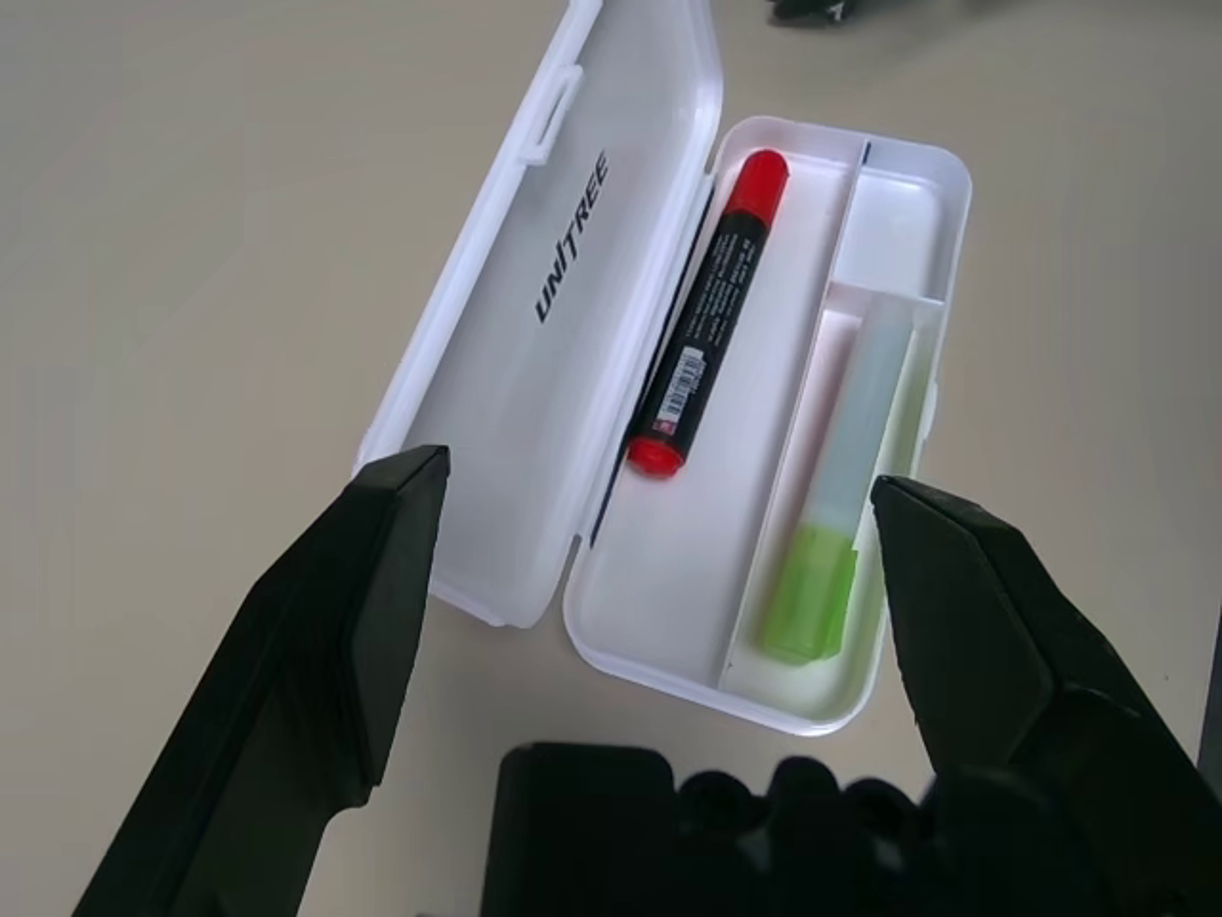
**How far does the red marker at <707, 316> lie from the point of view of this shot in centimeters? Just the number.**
23.6

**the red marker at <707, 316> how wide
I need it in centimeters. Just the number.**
1.7

